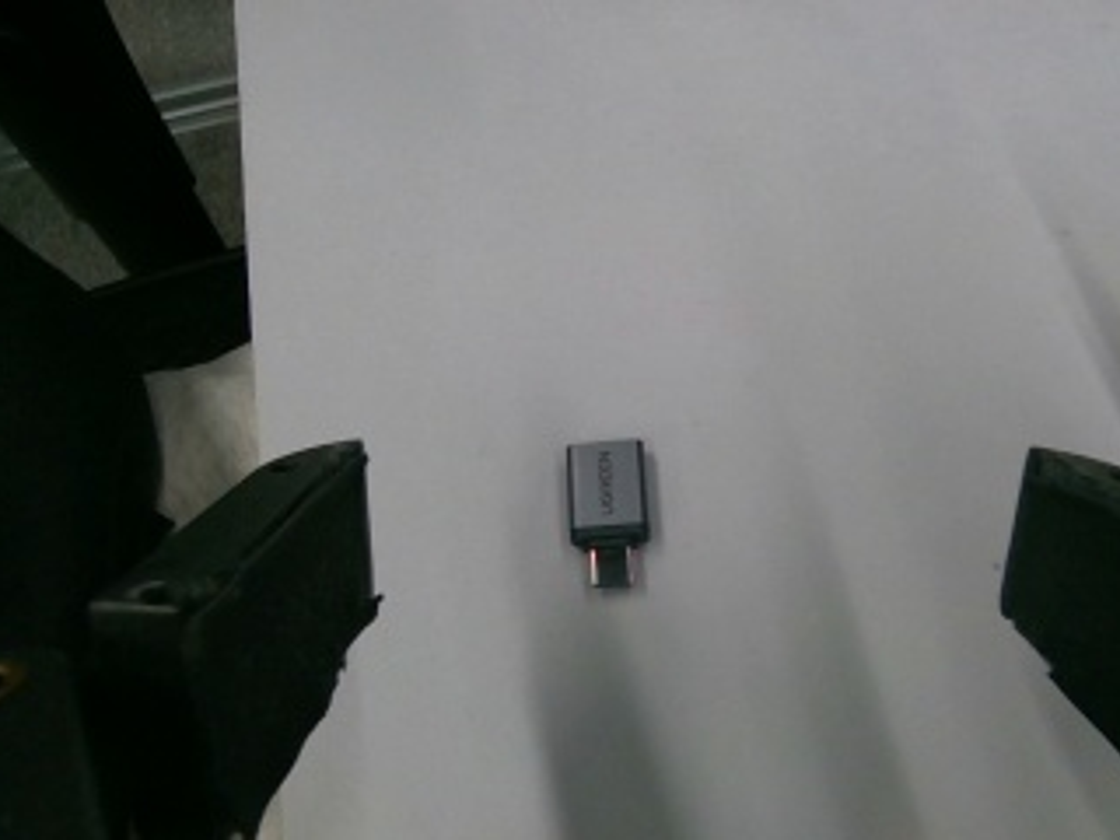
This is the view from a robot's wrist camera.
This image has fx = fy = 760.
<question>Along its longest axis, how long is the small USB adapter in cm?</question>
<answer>I'd guess 2.6 centimetres.</answer>
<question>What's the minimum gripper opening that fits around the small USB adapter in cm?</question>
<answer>Close to 1.4 centimetres.</answer>
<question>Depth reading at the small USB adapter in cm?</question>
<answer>About 13.9 centimetres.</answer>
